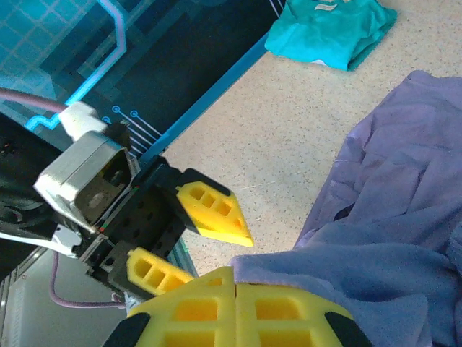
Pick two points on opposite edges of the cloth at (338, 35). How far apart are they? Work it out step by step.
True span ≈ 22.3 cm
Edge pixels: (268, 35), (384, 35)
Span in pixels = 384 − 268 = 116 px
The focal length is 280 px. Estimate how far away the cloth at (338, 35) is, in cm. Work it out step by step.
Distance from the camera = focal length × true span ÷ span in pixels = 280 × 22.3 ÷ 116 = 53.8 cm
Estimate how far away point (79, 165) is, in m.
0.146
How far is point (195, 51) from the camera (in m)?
0.669
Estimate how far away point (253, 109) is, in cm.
59.3
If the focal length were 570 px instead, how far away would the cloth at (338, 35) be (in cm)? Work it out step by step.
Distance from the camera = focal length × true span ÷ span in pixels = 570 × 22.3 ÷ 116 = 109.6 cm
